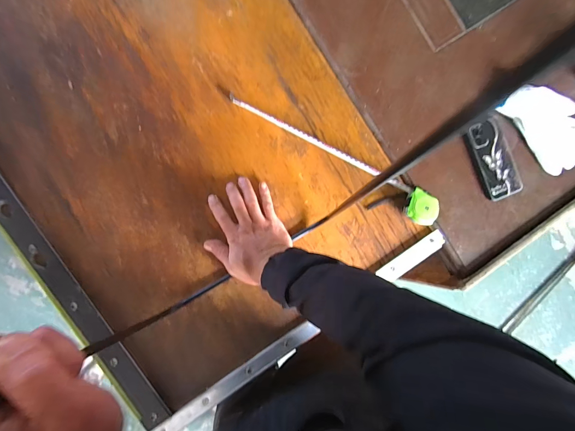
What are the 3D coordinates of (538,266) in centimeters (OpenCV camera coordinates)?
(120.2, 24.5, 146.8)

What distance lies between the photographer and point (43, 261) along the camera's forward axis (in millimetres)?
529

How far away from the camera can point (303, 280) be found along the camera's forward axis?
17.14 inches

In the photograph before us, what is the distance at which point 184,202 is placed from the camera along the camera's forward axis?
0.554 meters

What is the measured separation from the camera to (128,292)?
0.545 meters

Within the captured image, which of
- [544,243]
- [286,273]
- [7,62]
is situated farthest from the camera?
[544,243]

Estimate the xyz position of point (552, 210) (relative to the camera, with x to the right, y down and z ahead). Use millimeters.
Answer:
(547, -10, 632)

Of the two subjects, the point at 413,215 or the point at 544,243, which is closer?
the point at 413,215

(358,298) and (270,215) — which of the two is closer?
(358,298)

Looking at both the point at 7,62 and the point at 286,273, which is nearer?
the point at 286,273

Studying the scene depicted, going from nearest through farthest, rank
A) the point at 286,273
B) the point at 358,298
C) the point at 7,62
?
the point at 358,298 → the point at 286,273 → the point at 7,62

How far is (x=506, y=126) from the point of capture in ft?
2.021

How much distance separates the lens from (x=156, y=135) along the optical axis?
1.816 ft

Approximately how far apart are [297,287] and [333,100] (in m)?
0.357

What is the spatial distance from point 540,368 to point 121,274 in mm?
576

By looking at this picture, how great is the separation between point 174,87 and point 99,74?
129 millimetres

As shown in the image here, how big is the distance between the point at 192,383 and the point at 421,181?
1.887 ft

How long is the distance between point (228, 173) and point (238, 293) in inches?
8.80

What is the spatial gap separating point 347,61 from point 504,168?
374 millimetres

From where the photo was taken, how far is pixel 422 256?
0.597m

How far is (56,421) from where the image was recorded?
0.193 meters

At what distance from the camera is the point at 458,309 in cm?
141.0

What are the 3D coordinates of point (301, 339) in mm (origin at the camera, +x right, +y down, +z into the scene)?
(26, 225, 558)
